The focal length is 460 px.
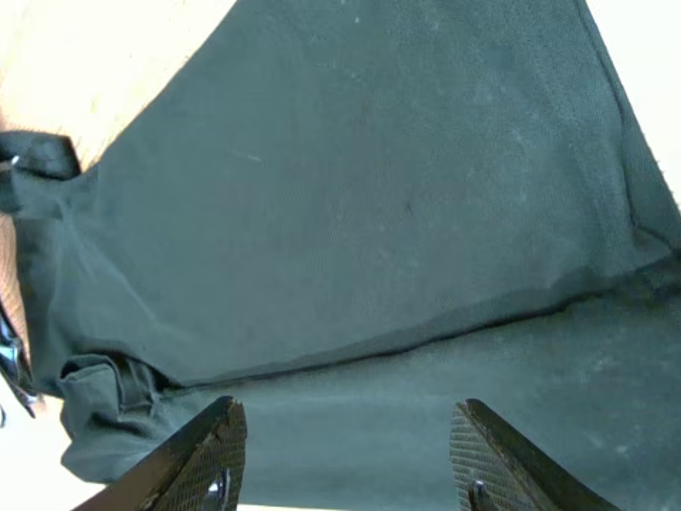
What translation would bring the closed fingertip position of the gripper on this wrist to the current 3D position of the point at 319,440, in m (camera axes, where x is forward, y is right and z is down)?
(0.239, -0.016, 0.100)

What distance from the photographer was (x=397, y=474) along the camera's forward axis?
30.1cm

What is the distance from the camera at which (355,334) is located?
283 mm

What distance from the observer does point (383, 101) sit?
0.225 metres

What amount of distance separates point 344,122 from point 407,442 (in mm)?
196

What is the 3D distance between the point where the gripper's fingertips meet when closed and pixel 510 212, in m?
0.148

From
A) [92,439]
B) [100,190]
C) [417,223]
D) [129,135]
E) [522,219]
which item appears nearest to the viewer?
[522,219]

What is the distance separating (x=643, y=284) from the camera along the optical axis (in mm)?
189

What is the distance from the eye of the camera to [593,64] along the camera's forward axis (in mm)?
174

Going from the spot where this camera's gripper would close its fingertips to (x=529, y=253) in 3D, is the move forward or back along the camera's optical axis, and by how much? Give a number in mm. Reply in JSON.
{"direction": "forward", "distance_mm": 115}

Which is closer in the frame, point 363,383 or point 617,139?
point 617,139

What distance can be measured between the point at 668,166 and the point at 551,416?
0.130m

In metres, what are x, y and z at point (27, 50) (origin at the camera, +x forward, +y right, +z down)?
(0.380, -0.259, -0.170)

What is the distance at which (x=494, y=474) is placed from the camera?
71 millimetres

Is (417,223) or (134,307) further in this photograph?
(134,307)

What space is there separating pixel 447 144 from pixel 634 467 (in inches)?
6.96

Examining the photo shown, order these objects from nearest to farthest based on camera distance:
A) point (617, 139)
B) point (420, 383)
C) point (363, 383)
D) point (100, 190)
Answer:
point (617, 139) → point (420, 383) → point (363, 383) → point (100, 190)

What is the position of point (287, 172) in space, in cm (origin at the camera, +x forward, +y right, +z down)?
(27.2, -3.1, -4.9)

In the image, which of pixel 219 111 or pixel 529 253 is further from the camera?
pixel 219 111

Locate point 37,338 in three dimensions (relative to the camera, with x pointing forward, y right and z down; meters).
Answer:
(0.529, -0.348, 0.095)

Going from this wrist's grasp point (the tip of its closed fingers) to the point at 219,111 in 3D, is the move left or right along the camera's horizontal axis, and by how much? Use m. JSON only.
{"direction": "left", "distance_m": 0.076}

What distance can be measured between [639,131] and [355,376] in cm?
20.3

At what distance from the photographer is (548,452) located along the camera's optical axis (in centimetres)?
23.7

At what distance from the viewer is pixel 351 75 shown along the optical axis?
231mm

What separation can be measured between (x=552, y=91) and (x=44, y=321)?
1.824 feet

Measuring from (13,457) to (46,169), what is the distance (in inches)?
23.63

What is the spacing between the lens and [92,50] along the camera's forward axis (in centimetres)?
33.5
